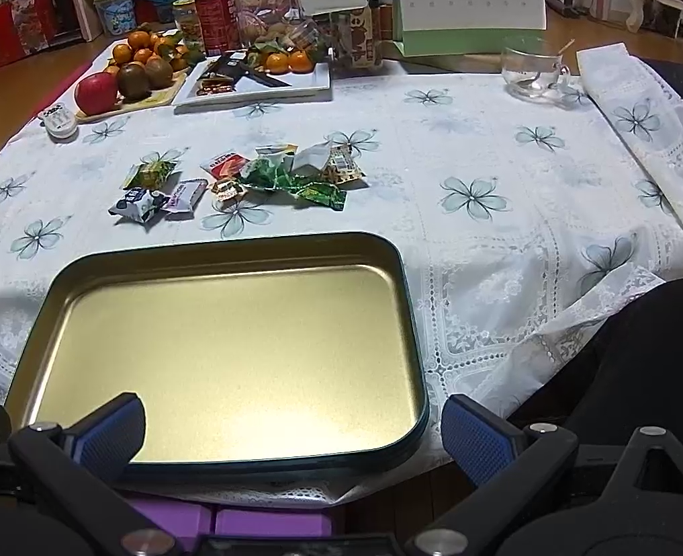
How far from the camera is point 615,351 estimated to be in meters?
0.291

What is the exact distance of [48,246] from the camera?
499 millimetres

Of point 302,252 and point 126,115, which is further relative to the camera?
point 126,115

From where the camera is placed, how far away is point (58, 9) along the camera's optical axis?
2.333m

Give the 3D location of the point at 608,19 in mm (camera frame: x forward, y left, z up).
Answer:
(2150, -1461, 1364)

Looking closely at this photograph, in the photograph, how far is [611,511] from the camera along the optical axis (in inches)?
2.32

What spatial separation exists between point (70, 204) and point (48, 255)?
0.097 m

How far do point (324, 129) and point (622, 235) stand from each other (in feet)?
1.293

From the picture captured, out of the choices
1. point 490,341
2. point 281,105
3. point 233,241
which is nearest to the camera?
point 490,341

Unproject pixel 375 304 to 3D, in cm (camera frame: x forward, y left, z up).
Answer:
(40.4, -2.8, -2.1)

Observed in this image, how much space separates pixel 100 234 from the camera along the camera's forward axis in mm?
509

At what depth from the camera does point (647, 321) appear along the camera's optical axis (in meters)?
0.284

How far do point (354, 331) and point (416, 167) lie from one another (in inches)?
10.09

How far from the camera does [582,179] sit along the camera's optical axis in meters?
0.527

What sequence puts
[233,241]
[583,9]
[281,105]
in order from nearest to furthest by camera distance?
1. [233,241]
2. [281,105]
3. [583,9]

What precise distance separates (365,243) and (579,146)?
36.2 centimetres

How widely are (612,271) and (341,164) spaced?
0.303 metres

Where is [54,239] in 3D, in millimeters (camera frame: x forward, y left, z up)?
(510, 328, 44)

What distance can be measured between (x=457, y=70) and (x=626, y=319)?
23.41 inches

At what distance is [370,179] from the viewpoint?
0.548 meters

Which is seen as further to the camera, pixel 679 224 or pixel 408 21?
pixel 408 21

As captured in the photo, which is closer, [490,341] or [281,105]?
[490,341]

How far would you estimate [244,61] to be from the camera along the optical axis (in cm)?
81.2
